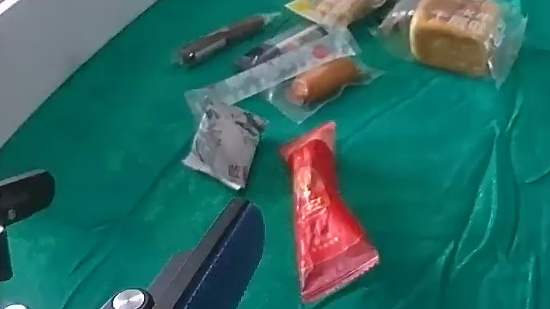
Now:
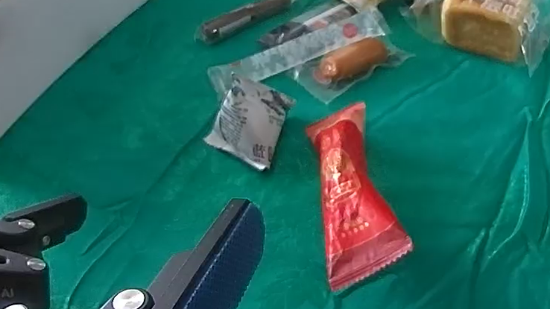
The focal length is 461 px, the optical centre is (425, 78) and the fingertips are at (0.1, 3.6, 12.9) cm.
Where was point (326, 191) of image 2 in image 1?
[297, 208]
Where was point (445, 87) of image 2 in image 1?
[414, 103]
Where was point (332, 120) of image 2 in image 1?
[304, 140]
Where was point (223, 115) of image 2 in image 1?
[200, 138]
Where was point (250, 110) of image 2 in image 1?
[225, 132]
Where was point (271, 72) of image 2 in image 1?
[245, 94]
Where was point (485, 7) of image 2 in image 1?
[451, 24]
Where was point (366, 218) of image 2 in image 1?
[335, 233]
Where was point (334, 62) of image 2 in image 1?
[306, 82]
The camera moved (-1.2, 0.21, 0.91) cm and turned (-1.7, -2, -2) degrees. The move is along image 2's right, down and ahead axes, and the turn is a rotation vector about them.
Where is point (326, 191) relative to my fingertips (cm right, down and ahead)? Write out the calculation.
Match in image 1: (297, 208)
Lens distortion: too large to triangulate
Depth by eye ≈ 23.9 cm
Right of the camera ≈ -5.4 cm
Down from the camera ≈ 6.1 cm
Offset = (right, down, depth) − fingertips = (-5.4, 6.1, 23.9) − (0.1, 3.6, 12.9) = (-5.5, 2.5, 11.0) cm
Between the fingers? no
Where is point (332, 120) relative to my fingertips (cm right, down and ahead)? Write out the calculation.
Match in image 1: (304, 140)
Lens distortion: too large to triangulate
Depth by eye ≈ 29.8 cm
Right of the camera = (x − centre x) × depth ÷ focal length = (332 − 425) × 29.8 ÷ 461 = -6.0 cm
Down from the camera = (y − centre y) × depth ÷ focal length = (120 − 78) × 29.8 ÷ 461 = 2.7 cm
Offset = (right, down, depth) − fingertips = (-6.0, 2.7, 29.8) − (0.1, 3.6, 12.9) = (-6.1, -0.9, 16.9) cm
Between the fingers? no
